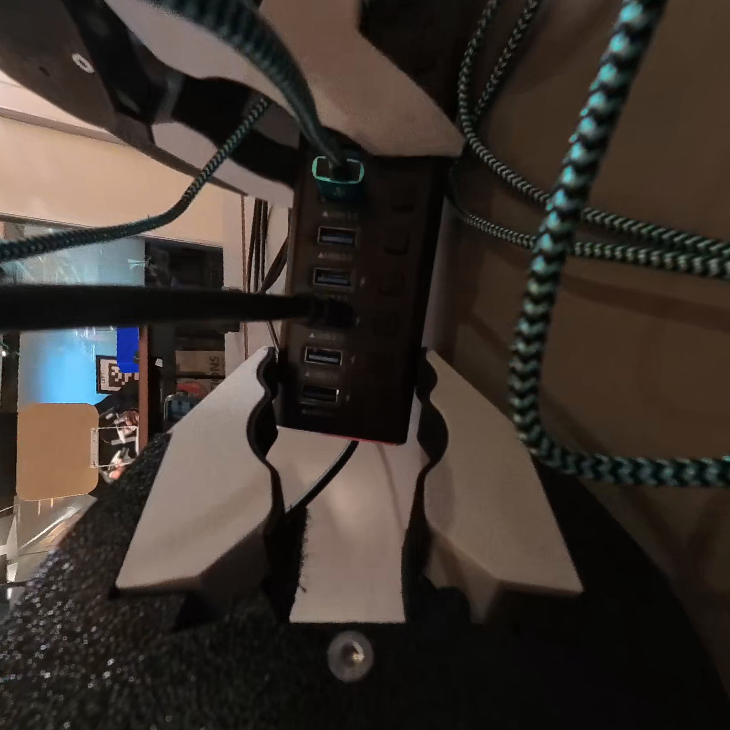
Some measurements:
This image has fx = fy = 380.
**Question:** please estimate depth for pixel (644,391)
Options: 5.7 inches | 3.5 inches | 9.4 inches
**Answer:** 3.5 inches

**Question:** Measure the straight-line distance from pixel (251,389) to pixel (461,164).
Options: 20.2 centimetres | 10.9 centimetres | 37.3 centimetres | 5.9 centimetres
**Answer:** 10.9 centimetres

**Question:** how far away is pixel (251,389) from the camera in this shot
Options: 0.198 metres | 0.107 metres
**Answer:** 0.107 metres

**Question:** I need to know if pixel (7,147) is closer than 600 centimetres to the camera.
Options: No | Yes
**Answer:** Yes

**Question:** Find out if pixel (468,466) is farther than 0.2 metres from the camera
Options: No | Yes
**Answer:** No

